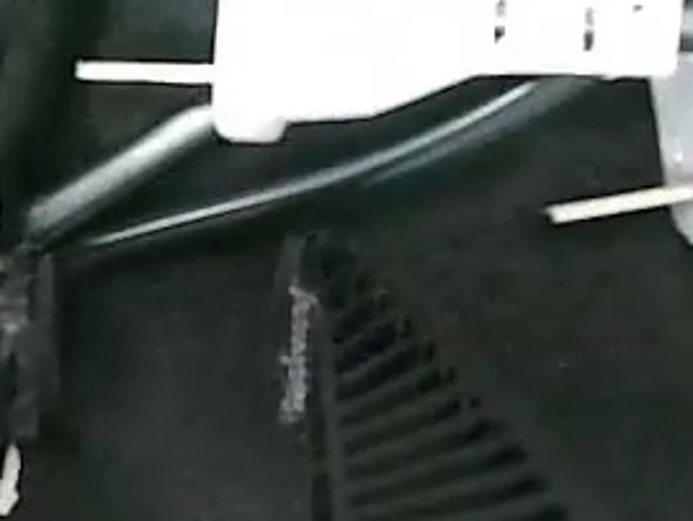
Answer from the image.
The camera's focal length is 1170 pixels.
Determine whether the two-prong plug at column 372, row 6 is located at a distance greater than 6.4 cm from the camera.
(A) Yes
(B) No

A

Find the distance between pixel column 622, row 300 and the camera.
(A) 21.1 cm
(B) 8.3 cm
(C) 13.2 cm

C

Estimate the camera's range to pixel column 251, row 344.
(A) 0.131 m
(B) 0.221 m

A

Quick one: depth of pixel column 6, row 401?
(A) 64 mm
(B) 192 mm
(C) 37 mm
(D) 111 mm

D

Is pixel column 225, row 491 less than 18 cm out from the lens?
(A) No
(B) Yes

B

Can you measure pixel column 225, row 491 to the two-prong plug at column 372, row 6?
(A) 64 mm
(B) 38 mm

A

